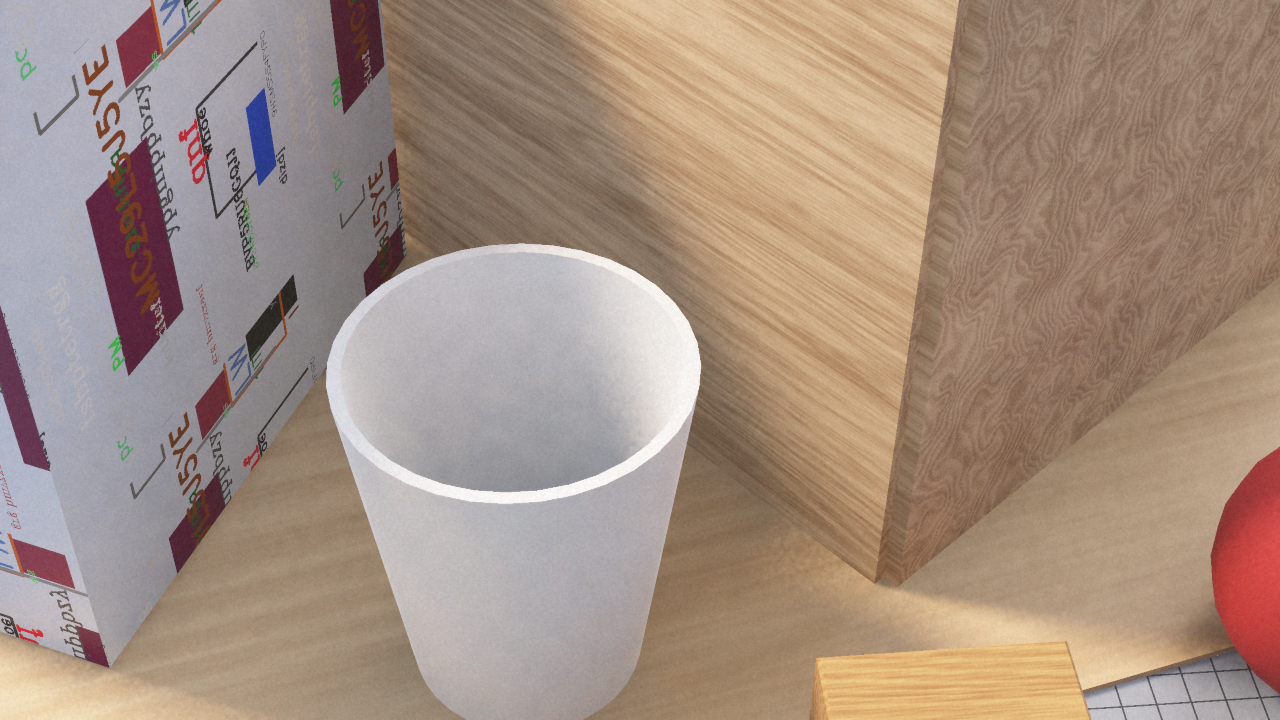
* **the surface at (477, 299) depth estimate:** 17.5 in
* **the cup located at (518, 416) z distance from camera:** 18.3 in
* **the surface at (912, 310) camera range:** 16.7 in
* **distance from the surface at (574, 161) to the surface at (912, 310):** 4.5 in
